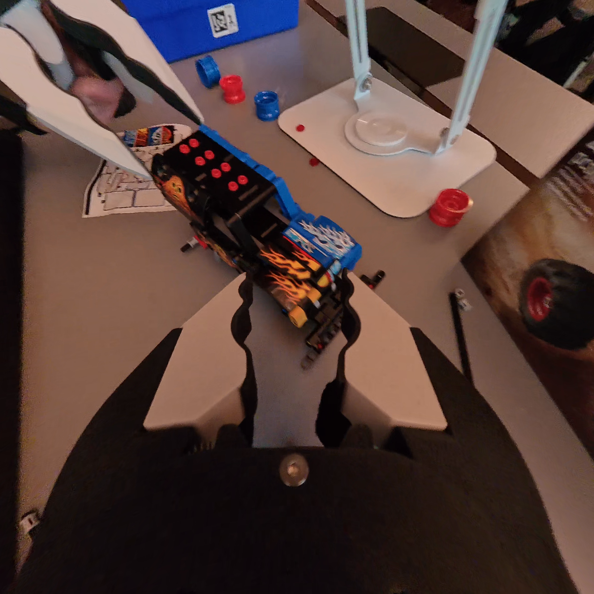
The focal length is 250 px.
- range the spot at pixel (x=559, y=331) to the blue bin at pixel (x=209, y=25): 57.5 centimeters
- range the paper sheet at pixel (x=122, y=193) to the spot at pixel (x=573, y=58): 215.6 centimeters
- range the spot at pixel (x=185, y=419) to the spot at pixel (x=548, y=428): 23.4 centimeters
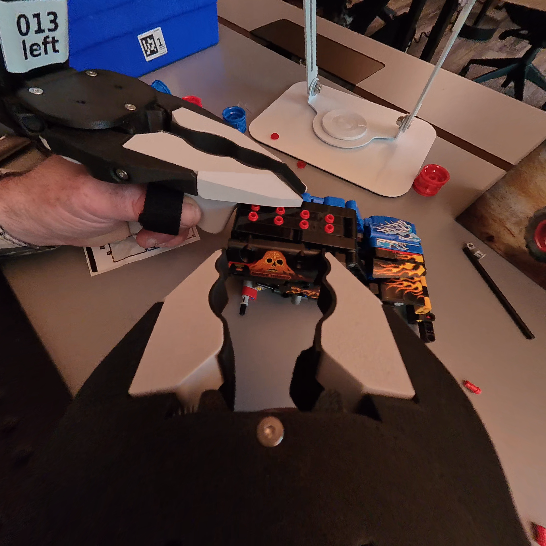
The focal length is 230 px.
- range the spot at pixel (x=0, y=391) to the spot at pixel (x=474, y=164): 51.9 centimeters
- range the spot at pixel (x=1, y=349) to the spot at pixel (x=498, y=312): 41.4 centimeters
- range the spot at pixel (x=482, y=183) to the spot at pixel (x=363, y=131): 15.9 centimeters
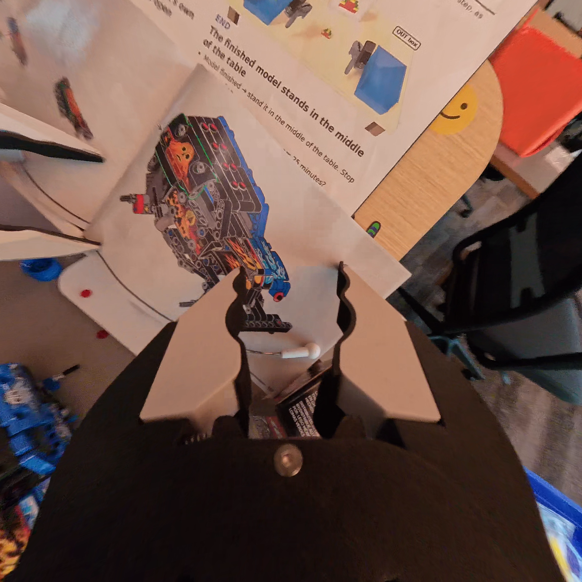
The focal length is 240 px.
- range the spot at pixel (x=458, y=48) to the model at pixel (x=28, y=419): 37.2 centimeters
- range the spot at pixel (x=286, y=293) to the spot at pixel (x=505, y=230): 110.2 centimeters
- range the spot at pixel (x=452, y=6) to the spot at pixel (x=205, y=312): 19.4 centimeters
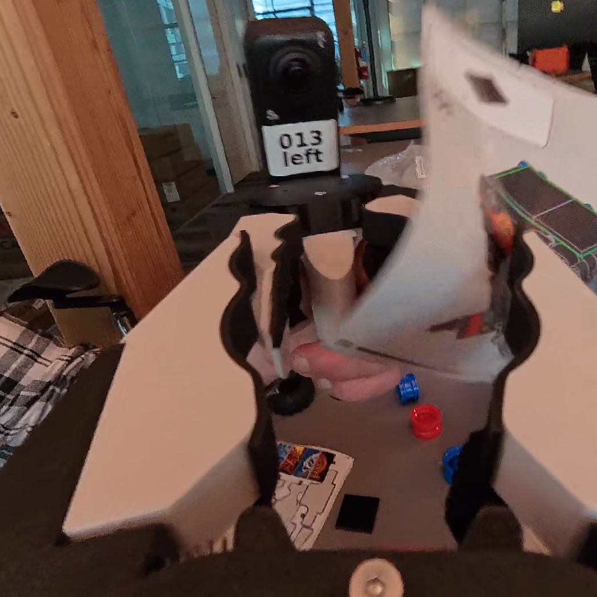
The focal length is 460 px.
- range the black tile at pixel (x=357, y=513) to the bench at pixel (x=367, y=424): 10.7 centimeters
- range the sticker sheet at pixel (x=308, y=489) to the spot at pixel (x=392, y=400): 13.6 centimeters
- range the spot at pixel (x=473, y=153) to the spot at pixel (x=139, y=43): 424.5 centimeters
